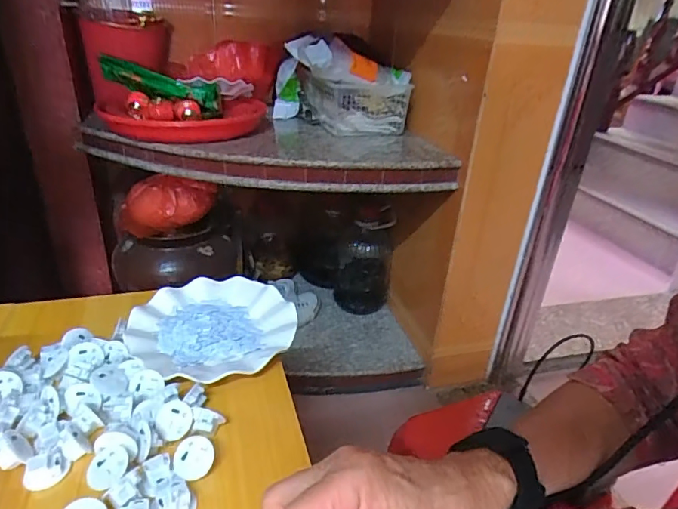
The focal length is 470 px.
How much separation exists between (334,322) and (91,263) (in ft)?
2.215

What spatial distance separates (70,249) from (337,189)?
2.490ft

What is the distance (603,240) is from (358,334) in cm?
114.5

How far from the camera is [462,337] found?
1153 mm

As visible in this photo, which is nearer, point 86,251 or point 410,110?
point 410,110

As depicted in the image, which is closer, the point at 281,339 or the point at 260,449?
the point at 260,449

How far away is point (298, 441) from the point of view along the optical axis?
419 mm

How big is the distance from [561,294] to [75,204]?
5.146 ft

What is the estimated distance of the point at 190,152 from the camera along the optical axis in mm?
946

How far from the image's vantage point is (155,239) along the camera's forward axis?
110.4 centimetres

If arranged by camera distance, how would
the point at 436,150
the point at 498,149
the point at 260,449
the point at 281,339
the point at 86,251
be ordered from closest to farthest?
the point at 260,449 → the point at 281,339 → the point at 498,149 → the point at 436,150 → the point at 86,251

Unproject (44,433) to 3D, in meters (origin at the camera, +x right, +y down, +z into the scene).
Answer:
(-0.247, 0.151, 0.395)

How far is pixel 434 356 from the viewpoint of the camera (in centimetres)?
115.4

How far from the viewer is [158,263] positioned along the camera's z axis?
112.4cm

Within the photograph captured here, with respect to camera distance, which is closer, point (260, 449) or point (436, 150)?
point (260, 449)

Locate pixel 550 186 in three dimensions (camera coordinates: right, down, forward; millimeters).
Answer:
(452, -146, 1002)

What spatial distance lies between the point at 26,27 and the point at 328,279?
3.218 ft

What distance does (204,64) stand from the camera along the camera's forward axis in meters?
1.146

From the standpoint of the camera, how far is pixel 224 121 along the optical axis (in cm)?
92.9

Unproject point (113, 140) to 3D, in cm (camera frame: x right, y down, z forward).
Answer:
(-47.3, -23.8, 98.4)

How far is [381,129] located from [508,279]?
0.472m

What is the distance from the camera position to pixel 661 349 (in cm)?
33.7

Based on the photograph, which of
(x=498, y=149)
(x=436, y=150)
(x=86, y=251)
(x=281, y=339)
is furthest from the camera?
(x=86, y=251)
